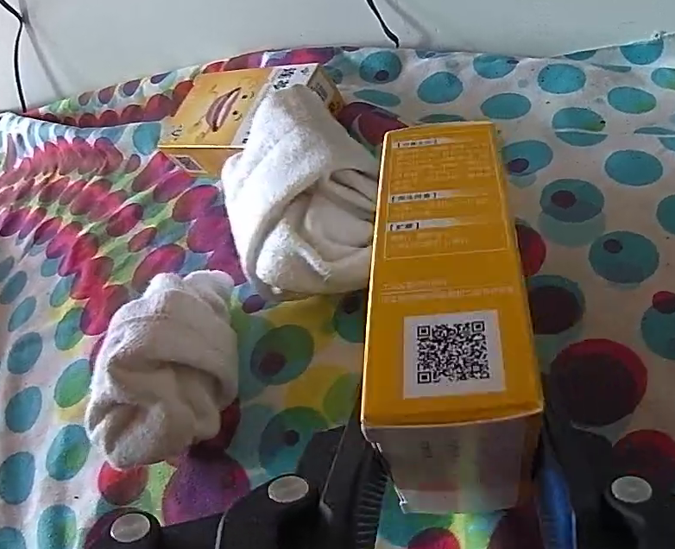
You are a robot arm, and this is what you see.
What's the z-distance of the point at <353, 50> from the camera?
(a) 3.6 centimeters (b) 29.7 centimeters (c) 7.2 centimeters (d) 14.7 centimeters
b
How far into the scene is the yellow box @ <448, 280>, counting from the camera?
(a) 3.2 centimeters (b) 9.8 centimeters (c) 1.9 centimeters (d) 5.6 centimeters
b
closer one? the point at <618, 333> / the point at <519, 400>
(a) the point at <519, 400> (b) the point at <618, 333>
a
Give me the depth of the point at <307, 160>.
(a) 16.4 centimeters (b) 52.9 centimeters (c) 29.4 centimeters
a
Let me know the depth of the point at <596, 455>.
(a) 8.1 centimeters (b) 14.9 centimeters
a
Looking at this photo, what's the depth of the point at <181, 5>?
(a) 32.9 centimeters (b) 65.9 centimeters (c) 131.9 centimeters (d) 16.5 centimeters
a
